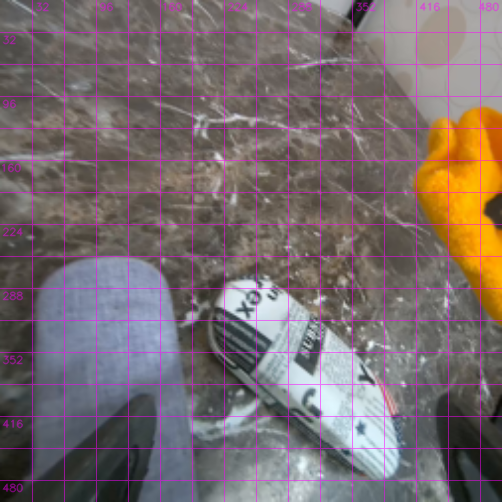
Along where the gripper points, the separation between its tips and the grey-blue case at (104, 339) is 40 mm.
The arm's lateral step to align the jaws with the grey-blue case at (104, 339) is 91 mm to the left.
